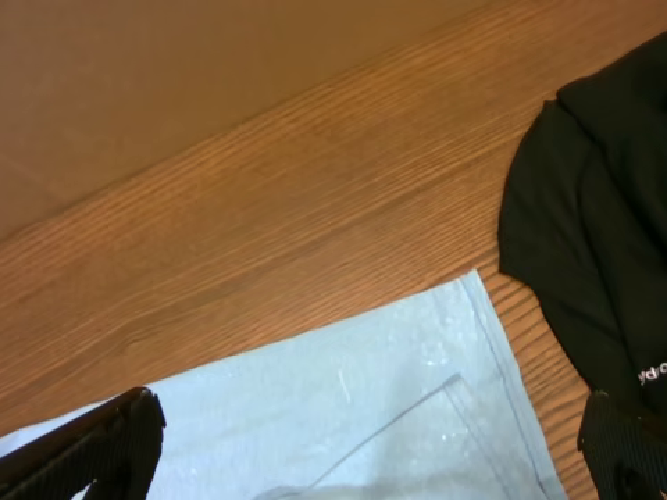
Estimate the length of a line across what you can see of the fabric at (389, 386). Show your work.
Physical size ≈ 29.2 cm
Endpoints: (149, 386), (523, 386)
Size in pixels = 523 - 149 = 374 px
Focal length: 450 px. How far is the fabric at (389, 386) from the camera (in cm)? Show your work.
Distance from the camera = focal length × physical size / size in pixels = 450 × 29.2 / 374 = 35.1 cm
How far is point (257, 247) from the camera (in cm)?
40.6
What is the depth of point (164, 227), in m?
0.427
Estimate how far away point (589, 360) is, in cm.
32.9
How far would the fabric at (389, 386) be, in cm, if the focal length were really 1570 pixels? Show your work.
Distance from the camera = focal length × physical size / size in pixels = 1570 × 29.2 / 374 = 122.6 cm
